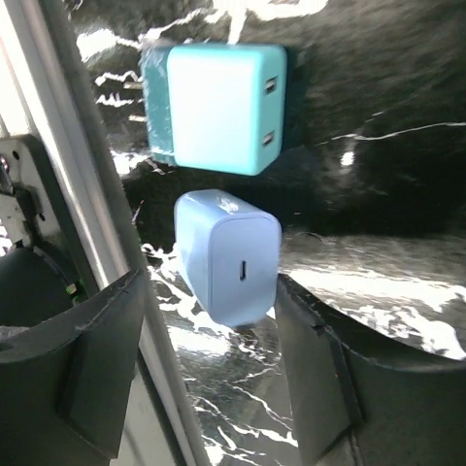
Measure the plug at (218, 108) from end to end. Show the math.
Physical size ≈ 4.9 cm
Edge pixels: (145, 106), (283, 110)
Size in the image = sqrt((283 - 145)^2 + (110 - 106)^2) = 138 px
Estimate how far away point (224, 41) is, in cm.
13.8
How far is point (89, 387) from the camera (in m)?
0.09
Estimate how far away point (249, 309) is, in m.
0.14
